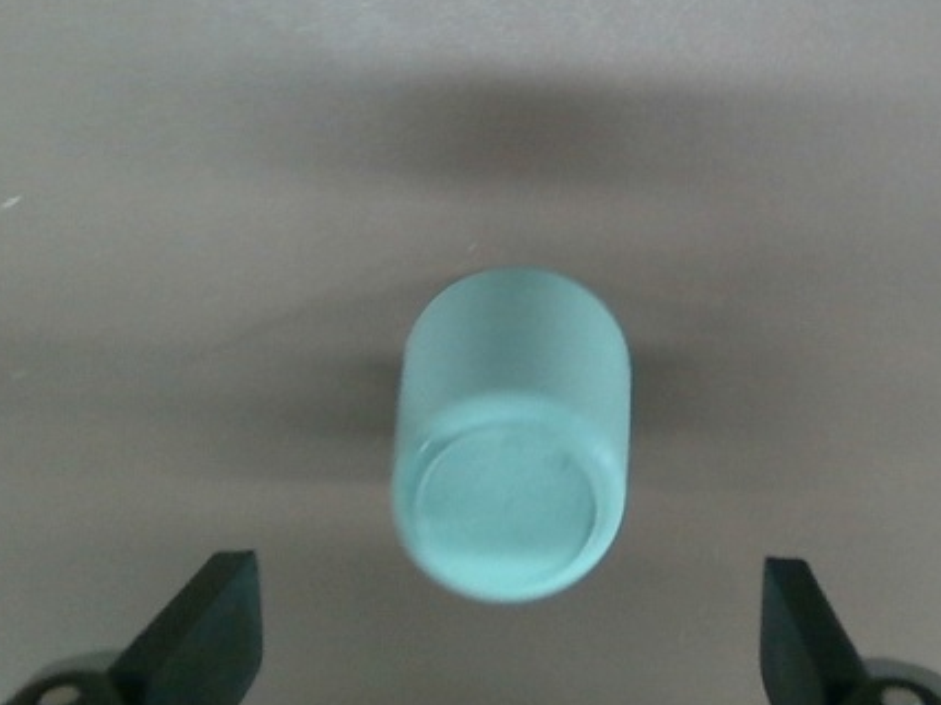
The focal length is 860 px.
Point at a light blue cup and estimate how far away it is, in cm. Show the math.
Pixel: (514, 386)
Opposite edges: (397, 430), (626, 440)
Apparent size = sqrt((626 - 397)**2 + (440 - 430)**2) = 229 px
Actual size ~ 5.8 cm
Depth = focal length * actual size / apparent size = 860 * 5.8 / 229 = 21.8 cm
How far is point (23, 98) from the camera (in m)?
0.252
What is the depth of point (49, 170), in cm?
25.8
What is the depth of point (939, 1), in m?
0.257
